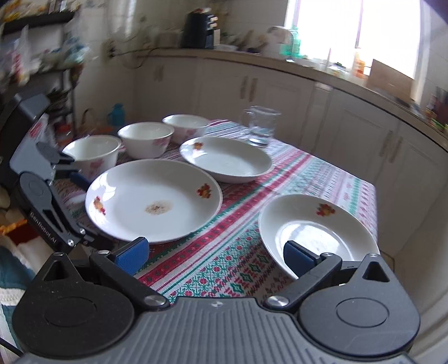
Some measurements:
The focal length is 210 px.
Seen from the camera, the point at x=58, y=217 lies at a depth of 15.7 centimetres.
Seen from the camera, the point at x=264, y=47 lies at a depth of 131.1 centimetres.
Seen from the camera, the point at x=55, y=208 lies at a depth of 15.7 centimetres.
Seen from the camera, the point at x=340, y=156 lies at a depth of 91.5 centimetres.
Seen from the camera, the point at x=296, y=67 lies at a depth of 84.0 centimetres.
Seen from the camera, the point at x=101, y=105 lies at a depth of 151.3 centimetres.
